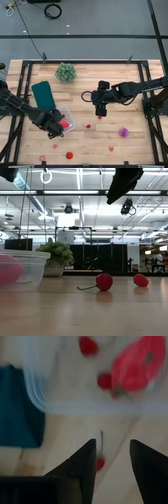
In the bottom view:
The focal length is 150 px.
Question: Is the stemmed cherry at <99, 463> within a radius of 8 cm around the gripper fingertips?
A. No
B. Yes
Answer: A. No

